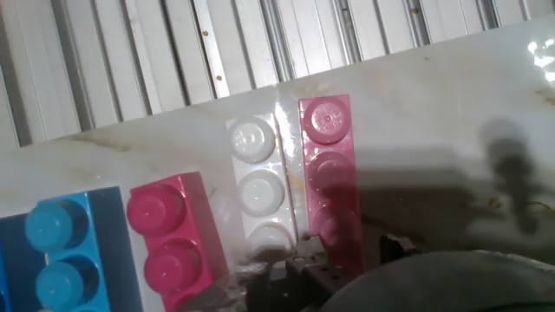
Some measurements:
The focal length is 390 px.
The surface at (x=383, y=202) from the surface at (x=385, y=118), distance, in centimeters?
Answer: ~5.5 centimeters
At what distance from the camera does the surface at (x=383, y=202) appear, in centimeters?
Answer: ~25.5 centimeters
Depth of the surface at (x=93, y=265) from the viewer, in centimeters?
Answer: ~22.2 centimeters
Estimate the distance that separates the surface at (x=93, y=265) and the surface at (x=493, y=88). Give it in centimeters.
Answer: ~26.5 centimeters
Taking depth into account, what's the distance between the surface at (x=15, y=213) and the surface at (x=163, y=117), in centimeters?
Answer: ~12.1 centimeters
